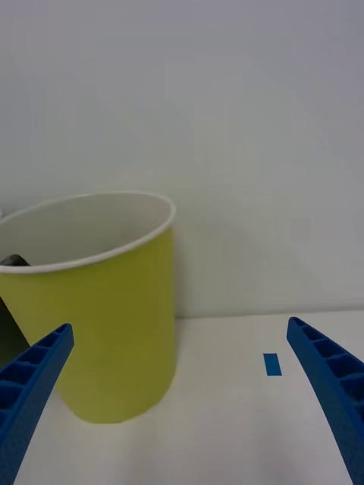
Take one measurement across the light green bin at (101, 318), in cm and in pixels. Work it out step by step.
True size ≈ 28.1 cm
Edge pixels: (87, 195), (88, 421)
Apparent size = sqrt((88 - 87)^2 + (421 - 195)^2) = 226 px
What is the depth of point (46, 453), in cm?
31.9
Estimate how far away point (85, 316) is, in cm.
26.1
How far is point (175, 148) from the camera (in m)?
0.38
